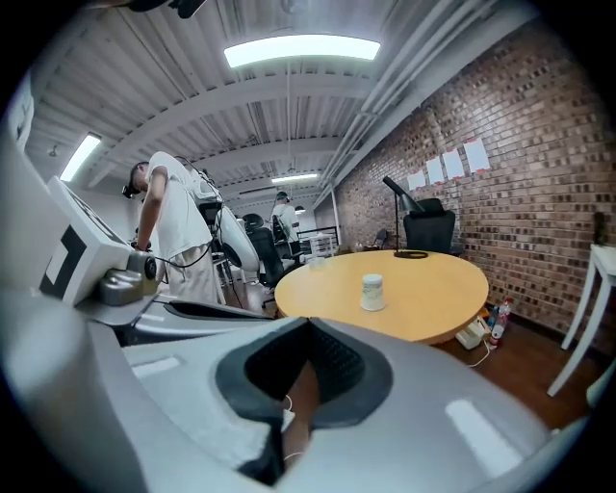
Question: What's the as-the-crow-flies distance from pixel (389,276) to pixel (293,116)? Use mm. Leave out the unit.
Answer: 2934

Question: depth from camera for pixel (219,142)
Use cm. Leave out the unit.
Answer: 229.4

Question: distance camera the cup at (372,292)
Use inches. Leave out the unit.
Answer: 14.7

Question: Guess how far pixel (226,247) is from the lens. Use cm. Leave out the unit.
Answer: 82.0

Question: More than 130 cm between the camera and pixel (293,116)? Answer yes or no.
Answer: yes

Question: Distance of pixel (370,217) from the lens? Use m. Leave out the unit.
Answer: 3.142

